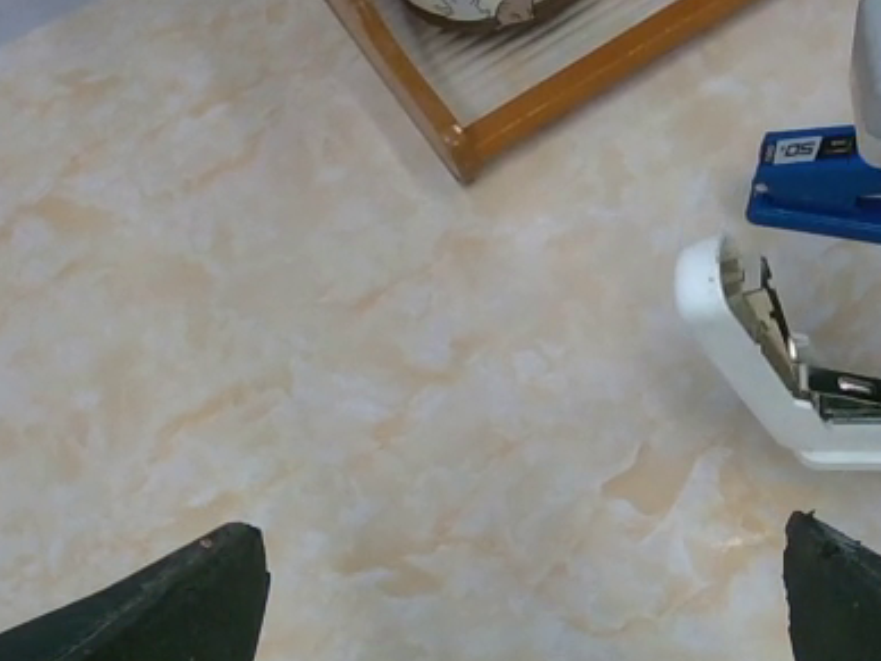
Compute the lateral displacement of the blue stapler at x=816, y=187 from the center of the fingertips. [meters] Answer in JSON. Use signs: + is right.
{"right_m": 0.13}
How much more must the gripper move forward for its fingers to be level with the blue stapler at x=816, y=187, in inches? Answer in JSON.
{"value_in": 10}
